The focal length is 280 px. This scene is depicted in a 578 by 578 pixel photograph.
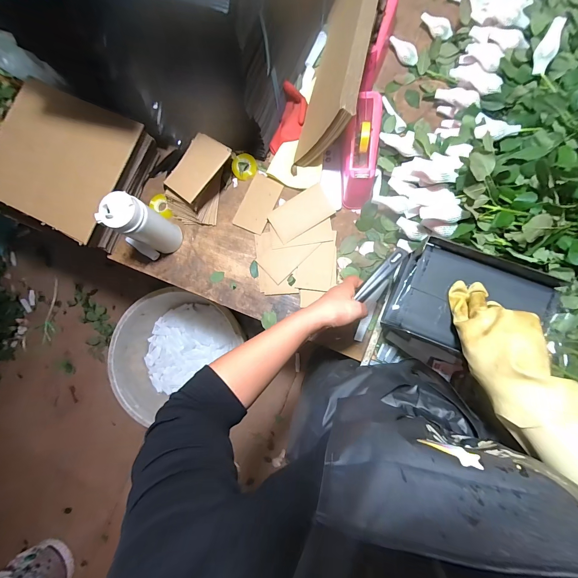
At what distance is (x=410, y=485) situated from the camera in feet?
0.699

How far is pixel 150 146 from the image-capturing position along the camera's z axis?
63.6cm

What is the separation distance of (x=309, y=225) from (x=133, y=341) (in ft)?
3.085

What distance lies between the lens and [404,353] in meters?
0.576

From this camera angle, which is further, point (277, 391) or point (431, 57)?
point (277, 391)

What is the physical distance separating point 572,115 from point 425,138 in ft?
0.774

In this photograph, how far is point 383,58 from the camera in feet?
2.126

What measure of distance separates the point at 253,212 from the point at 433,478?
57.6 centimetres

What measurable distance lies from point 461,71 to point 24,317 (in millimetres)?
2114

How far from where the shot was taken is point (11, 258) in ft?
4.973

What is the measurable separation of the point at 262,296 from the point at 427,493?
0.473 meters

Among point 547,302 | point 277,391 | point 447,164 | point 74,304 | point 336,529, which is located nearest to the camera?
point 336,529

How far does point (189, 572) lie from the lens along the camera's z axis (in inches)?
6.62

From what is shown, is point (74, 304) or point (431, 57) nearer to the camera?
point (431, 57)

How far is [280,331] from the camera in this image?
0.403 meters

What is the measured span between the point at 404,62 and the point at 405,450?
0.794 meters

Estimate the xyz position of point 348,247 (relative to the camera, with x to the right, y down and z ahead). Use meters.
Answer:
(0.133, -0.093, 0.626)

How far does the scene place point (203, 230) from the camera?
66.2 centimetres

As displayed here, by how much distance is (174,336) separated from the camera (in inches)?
48.64

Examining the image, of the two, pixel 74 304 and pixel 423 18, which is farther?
pixel 74 304

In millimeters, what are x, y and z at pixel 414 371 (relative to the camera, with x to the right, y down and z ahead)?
(215, 142, 484)

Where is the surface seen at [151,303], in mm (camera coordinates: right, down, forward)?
(-580, 59, 1187)

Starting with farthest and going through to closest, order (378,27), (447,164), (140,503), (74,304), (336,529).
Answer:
1. (74,304)
2. (378,27)
3. (447,164)
4. (140,503)
5. (336,529)
